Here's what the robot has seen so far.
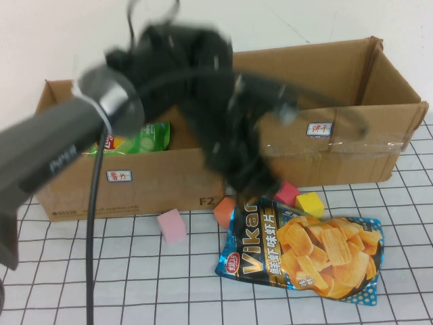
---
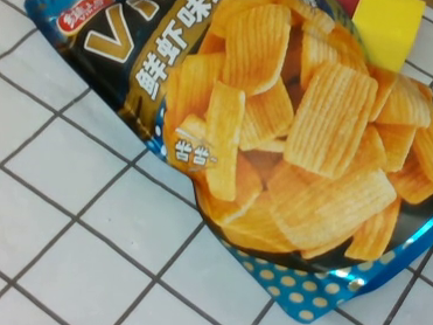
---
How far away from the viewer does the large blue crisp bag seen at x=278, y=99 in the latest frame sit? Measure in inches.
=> 12.5
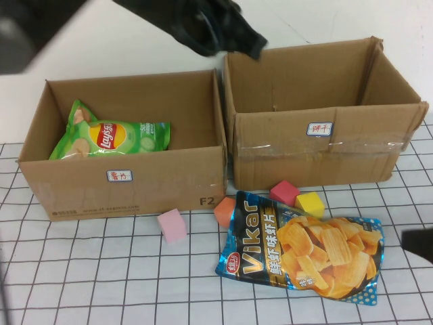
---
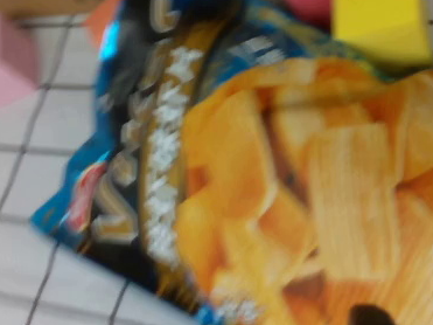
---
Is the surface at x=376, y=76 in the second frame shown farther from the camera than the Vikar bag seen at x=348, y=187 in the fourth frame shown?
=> Yes
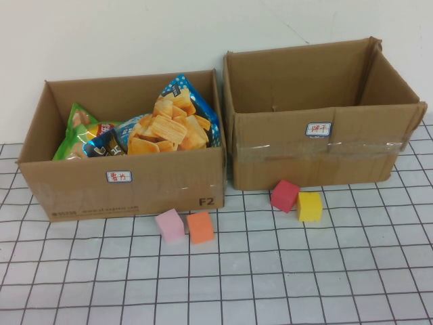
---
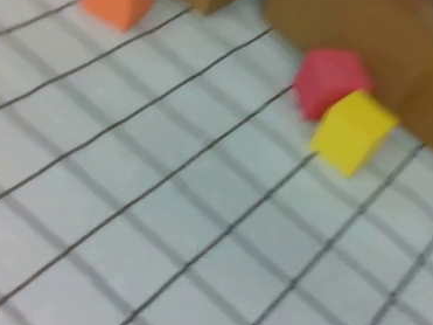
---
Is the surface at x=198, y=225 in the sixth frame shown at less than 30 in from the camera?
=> Yes
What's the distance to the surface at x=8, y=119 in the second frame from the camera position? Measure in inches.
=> 14.0
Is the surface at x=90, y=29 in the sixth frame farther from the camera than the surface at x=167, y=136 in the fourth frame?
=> Yes
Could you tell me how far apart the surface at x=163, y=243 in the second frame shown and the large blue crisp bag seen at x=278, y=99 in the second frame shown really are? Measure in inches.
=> 3.3
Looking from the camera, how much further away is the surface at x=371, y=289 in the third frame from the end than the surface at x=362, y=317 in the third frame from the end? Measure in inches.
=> 5.0
